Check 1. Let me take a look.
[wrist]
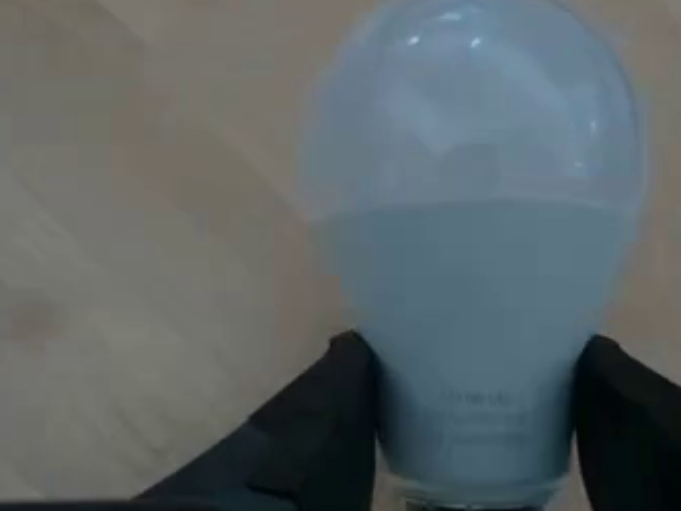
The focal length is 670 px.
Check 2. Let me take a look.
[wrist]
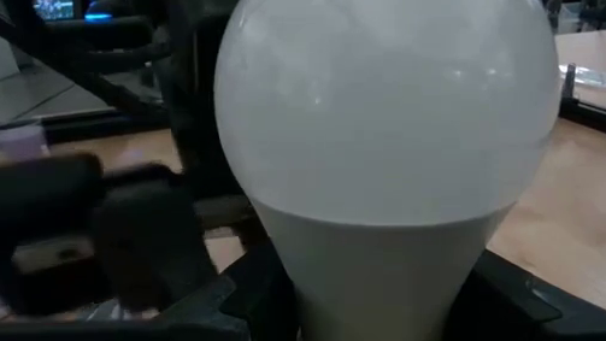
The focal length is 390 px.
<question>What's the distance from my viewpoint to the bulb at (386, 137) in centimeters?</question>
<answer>Around 5.5 centimeters.</answer>
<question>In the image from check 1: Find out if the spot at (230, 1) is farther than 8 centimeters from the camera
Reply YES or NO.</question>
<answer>YES</answer>
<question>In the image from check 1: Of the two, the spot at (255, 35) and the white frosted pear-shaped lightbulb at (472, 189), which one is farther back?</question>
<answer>I think the spot at (255, 35).</answer>
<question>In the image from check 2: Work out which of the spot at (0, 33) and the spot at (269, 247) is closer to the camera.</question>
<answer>It's the spot at (269, 247).</answer>
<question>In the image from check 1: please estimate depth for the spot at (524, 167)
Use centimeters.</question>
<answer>9.4 centimeters.</answer>
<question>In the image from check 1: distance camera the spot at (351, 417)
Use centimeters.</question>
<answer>About 8.1 centimeters from the camera.</answer>
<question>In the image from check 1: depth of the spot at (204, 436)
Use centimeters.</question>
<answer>About 13.6 centimeters from the camera.</answer>
